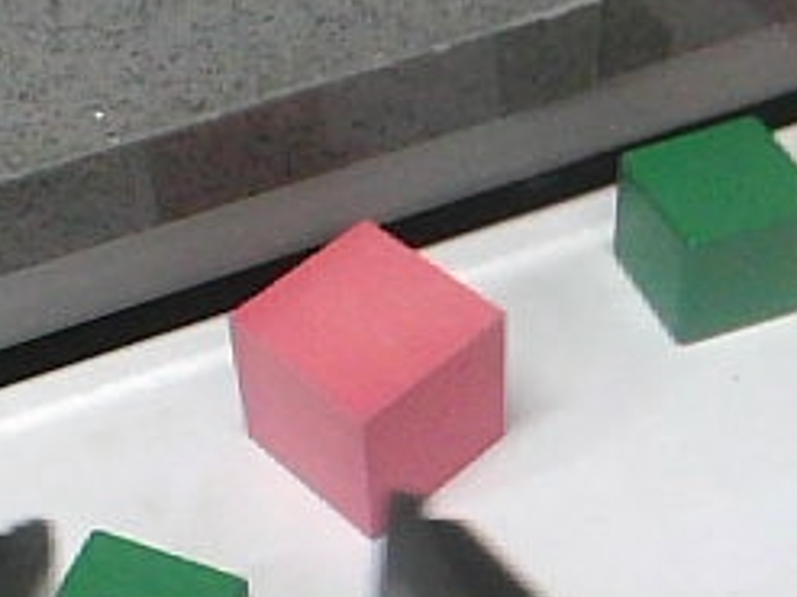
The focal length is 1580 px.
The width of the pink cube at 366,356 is 8 centimeters.
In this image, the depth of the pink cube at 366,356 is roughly 46 centimeters.
